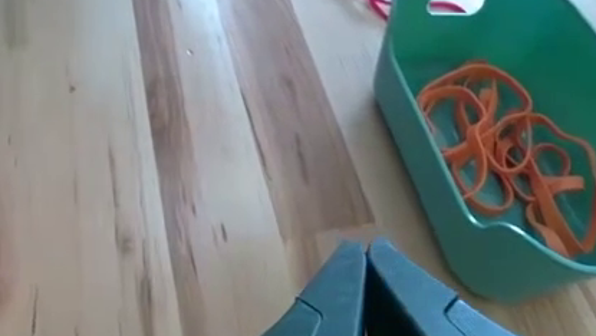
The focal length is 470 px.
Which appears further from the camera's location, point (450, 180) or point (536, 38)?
point (536, 38)

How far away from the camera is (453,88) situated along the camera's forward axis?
0.239 m

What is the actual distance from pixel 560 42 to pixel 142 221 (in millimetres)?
220

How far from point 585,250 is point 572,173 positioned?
0.041 metres

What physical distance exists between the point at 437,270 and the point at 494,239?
4.6cm

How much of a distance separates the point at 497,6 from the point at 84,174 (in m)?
0.216

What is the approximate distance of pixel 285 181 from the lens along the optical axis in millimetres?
208

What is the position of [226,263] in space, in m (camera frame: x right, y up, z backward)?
(-0.028, -0.037, -0.182)

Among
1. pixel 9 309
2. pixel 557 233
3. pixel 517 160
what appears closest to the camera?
pixel 9 309

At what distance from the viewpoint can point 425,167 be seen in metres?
0.196

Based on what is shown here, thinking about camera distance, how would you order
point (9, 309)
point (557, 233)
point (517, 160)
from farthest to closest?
1. point (517, 160)
2. point (557, 233)
3. point (9, 309)

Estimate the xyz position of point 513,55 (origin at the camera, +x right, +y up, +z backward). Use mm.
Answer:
(121, 63, -256)

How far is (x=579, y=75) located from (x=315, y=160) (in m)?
0.139

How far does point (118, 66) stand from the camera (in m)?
0.225

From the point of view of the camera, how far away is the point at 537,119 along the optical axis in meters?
0.240

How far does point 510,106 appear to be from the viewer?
24.3 centimetres

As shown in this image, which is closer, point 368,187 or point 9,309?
point 9,309

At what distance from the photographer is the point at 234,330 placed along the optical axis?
16.8 cm

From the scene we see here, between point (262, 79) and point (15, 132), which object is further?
point (262, 79)

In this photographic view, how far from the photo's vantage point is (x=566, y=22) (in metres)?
0.230

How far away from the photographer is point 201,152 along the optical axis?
0.681 ft

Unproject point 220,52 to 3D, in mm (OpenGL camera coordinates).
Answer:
(-39, 59, -244)

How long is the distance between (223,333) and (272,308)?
2.0 centimetres
